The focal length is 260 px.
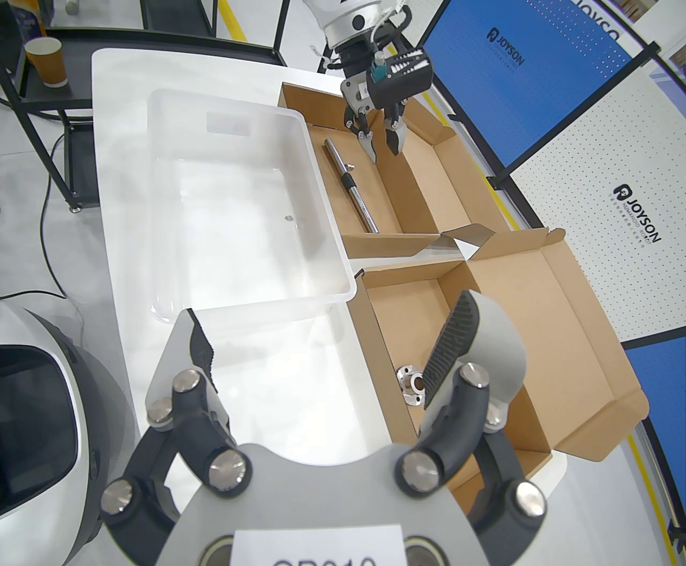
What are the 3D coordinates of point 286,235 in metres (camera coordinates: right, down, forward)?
(-0.078, -0.064, 0.391)

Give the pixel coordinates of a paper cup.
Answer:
(46, 61)

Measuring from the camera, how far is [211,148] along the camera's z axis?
390 millimetres

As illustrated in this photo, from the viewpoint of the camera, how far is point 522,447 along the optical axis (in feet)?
1.21

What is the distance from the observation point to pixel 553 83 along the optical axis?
5.296 ft

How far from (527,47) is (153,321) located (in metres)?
2.71

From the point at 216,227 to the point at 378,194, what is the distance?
0.31 metres

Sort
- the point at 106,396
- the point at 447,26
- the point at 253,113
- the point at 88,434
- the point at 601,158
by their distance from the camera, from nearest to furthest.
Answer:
the point at 253,113 → the point at 88,434 → the point at 106,396 → the point at 601,158 → the point at 447,26

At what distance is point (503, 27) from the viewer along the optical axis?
1744 mm

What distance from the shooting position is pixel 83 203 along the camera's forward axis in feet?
2.90

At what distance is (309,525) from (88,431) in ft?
2.19

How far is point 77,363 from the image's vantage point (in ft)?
1.72

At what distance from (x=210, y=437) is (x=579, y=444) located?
0.50m

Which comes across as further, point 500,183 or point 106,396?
point 500,183

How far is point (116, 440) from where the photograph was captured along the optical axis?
26.63 inches

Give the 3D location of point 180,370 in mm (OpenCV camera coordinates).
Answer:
(-52, 31, 84)

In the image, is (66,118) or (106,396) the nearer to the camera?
(106,396)

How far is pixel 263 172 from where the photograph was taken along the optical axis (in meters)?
0.42
